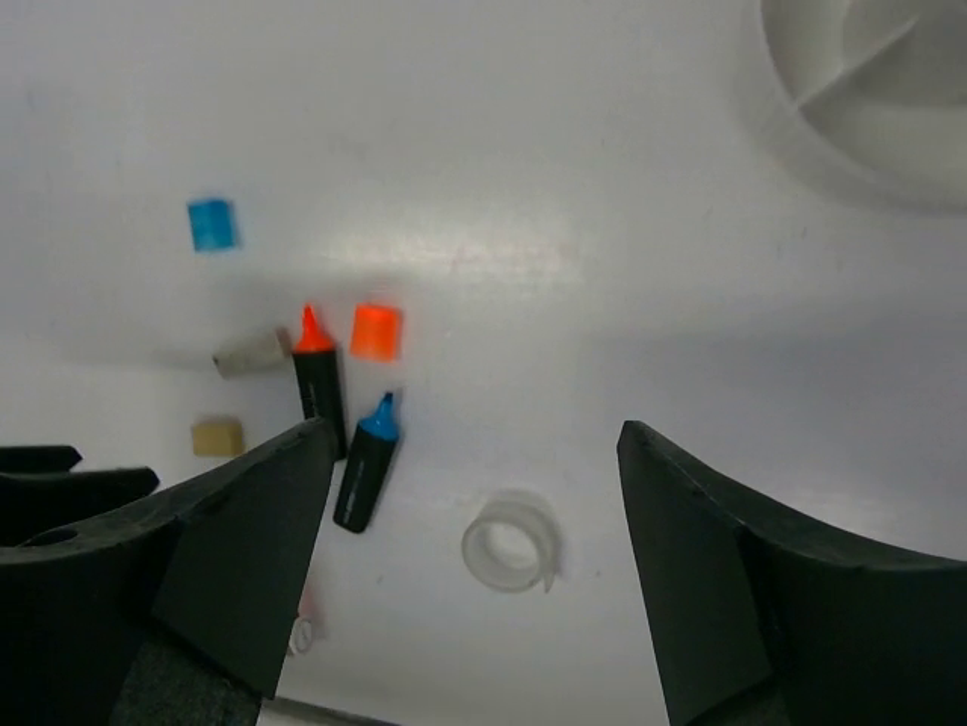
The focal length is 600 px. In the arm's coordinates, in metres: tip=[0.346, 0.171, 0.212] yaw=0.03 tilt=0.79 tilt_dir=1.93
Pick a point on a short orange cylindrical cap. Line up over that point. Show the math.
Short orange cylindrical cap: pixel (378, 324)
Going straight down, the gripper lands at: (593, 353)
Error right in the picture ≈ -0.126 m
Error up in the picture ≈ 0.013 m
Picture right, in the arm's axes = (cos(yaw), sin(yaw)) = (cos(0.03), sin(0.03)) = (1.000, 0.030)
Picture up, in the arm's axes = (-sin(yaw), cos(yaw)) = (-0.030, 1.000)
Move = error right × picture right + error up × picture up = -0.126 × (1.000, 0.030) + 0.013 × (-0.030, 1.000) = (-0.126, 0.009) m
New position = tip + move = (0.346, 0.171) + (-0.126, 0.009) = (0.220, 0.180) m
Length of the move = √((-0.126)² + 0.009²) = 0.126 m
Lined up before moving (within 0.02 m)? 0.126 ≥ 0.02, so no
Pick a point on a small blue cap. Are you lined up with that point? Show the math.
Small blue cap: pixel (209, 215)
Going straight down, the gripper lands at: (593, 353)
Error right in the picture ≈ -0.241 m
Error up in the picture ≈ 0.079 m
Picture right, in the arm's axes = (cos(yaw), sin(yaw)) = (cos(0.03), sin(0.03)) = (1.000, 0.030)
Picture up, in the arm's axes = (-sin(yaw), cos(yaw)) = (-0.030, 1.000)
Move = error right × picture right + error up × picture up = -0.241 × (1.000, 0.030) + 0.079 × (-0.030, 1.000) = (-0.243, 0.072) m
New position = tip + move = (0.346, 0.171) + (-0.243, 0.072) = (0.103, 0.243) m
Length of the move = √((-0.243)² + 0.072²) = 0.253 m
Lined up (within 0.02 m)? 0.253 ≥ 0.02, so no
